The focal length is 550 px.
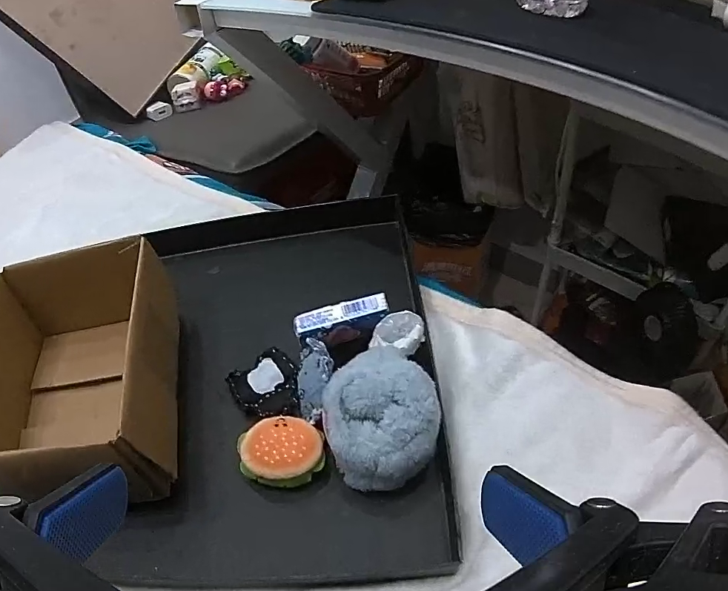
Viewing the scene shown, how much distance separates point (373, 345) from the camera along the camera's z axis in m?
0.411

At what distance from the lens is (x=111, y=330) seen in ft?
1.531

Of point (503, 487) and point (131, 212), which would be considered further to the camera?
point (131, 212)

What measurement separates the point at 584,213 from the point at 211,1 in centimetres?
56.2

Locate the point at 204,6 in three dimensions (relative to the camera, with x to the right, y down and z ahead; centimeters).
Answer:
(-14.5, -28.2, 46.6)

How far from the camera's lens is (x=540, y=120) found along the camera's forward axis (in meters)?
0.675

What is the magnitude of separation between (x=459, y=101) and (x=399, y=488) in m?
0.549

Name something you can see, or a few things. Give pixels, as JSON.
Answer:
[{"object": "shallow black tray", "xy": [437, 440]}]

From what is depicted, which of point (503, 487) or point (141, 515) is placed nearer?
point (503, 487)

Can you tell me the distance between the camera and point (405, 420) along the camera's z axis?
0.332m

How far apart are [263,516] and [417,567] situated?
0.114 m

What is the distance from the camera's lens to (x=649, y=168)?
76.2 centimetres

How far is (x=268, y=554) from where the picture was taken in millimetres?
334

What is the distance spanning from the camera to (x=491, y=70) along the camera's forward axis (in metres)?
0.360

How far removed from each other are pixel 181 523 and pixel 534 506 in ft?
1.049

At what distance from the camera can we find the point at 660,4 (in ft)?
1.357

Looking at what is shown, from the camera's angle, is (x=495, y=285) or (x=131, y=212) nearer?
(x=131, y=212)

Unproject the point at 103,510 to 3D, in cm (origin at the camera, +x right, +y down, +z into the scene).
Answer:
(-5.5, 4.6, 10.3)
